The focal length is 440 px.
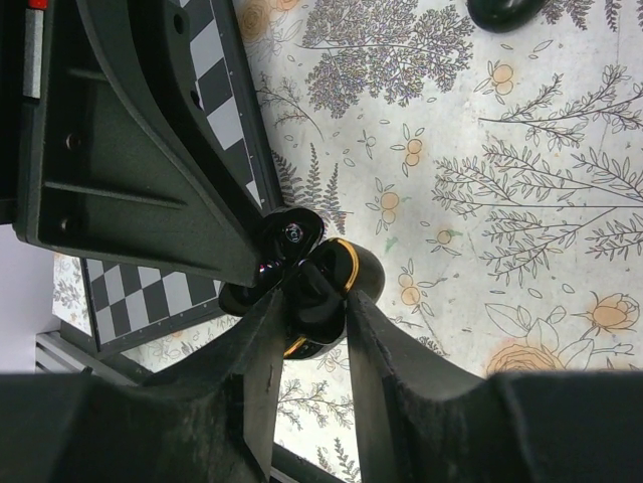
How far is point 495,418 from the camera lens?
33 millimetres

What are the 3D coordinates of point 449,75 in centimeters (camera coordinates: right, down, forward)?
(7.4, -9.6, 25.3)

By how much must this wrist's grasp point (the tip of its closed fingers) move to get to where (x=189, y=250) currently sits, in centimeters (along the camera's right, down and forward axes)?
(-4.6, -1.7, 0.8)

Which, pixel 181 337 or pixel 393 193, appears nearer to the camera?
pixel 393 193

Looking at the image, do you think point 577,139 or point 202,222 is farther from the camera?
point 577,139

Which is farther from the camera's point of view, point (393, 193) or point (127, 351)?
point (127, 351)

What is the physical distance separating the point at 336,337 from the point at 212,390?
0.290 feet

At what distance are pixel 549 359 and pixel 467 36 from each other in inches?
7.13

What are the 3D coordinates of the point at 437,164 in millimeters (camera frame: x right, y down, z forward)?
(68, -45, 258)

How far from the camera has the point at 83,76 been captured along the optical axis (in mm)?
144

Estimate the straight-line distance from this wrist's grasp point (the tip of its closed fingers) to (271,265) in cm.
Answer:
2.1

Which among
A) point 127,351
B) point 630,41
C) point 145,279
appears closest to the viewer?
point 630,41

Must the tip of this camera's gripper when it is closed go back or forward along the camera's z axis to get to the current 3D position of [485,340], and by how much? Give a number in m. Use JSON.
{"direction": "forward", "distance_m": 0.092}

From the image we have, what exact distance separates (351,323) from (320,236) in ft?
0.137

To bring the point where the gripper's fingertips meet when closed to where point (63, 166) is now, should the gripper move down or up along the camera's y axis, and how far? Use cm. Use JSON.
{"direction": "up", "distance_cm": 4.6}

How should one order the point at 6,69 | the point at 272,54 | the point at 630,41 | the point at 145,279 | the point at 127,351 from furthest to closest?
1. the point at 127,351
2. the point at 145,279
3. the point at 272,54
4. the point at 630,41
5. the point at 6,69

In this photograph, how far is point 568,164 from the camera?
0.216 m

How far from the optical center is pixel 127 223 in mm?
158

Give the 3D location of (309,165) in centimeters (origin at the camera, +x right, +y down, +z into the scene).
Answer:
(-0.9, -5.5, 31.7)

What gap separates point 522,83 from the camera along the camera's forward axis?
9.01 inches

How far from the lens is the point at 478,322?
24.4 centimetres

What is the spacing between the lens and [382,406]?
68mm

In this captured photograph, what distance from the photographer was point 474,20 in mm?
231

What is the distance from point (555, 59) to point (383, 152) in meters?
0.105

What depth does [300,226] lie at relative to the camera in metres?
0.159

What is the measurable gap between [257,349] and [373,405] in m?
0.028

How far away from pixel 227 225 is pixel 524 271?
6.34 inches
